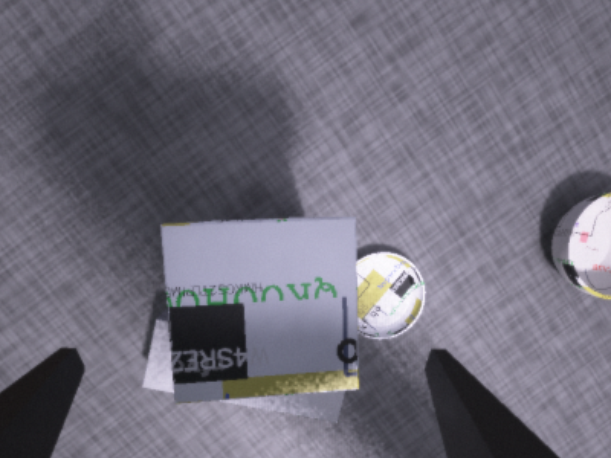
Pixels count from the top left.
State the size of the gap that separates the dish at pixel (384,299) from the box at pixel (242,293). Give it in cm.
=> Around 2.3 cm.
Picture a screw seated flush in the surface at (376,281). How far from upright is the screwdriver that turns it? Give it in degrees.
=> Around 0°.
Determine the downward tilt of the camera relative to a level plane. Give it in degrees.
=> Around 83°.
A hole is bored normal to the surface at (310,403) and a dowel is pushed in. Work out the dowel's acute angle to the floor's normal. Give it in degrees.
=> Around 0°.
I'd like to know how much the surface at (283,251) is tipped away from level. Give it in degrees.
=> Around 0°.
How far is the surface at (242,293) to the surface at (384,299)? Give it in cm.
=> Around 19.5 cm.
